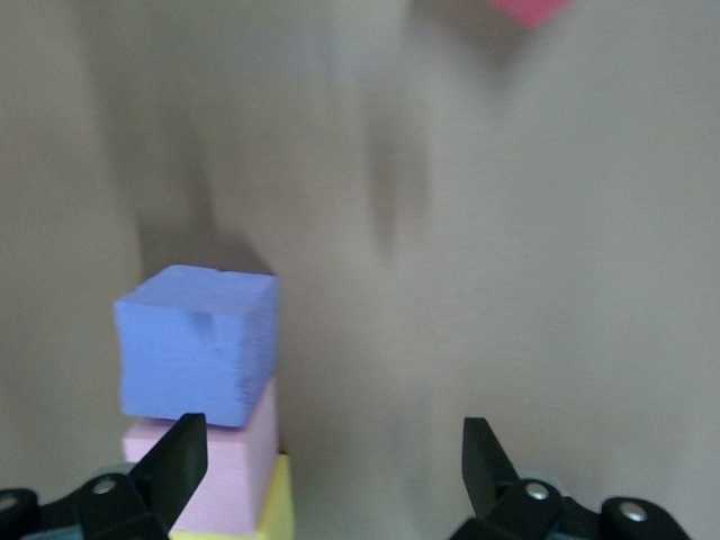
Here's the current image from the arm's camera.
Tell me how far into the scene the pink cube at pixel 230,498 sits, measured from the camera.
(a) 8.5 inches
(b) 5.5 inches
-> a
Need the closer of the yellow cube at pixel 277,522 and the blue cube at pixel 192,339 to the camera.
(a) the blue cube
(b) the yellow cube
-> a
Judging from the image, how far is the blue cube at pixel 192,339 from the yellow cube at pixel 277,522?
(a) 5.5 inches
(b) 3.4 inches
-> a
